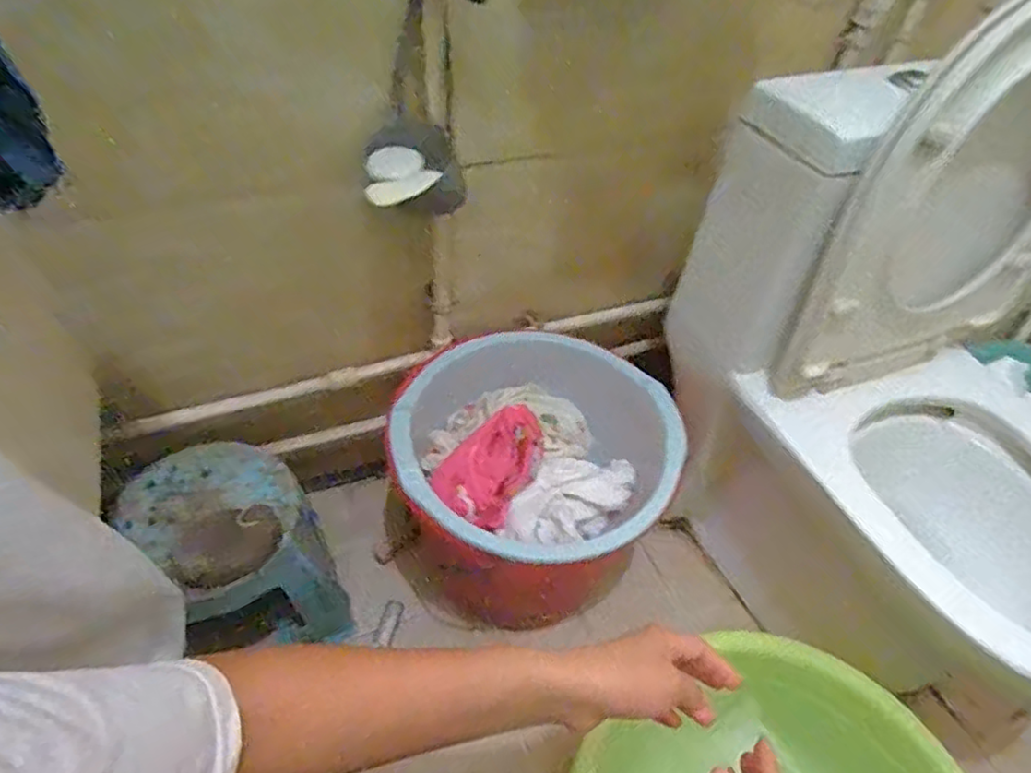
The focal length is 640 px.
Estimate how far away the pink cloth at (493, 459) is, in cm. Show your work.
Endpoints: (538, 418), (451, 510)
True span ≈ 16.0 cm
Span in pixels = √((538 − 451)² + (510 − 418)²) = 127 px
Distance from the camera = focal length × true span / span in pixels = 640 × 16.0 / 127 = 80.6 cm
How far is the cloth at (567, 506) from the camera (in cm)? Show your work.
Endpoints: (511, 500), (627, 506)
True span ≈ 15.0 cm
Span in pixels = √((627 − 511)² + (506 − 500)²) = 116 px
Distance from the camera = focal length × true span / span in pixels = 640 × 15.0 / 116 = 82.8 cm
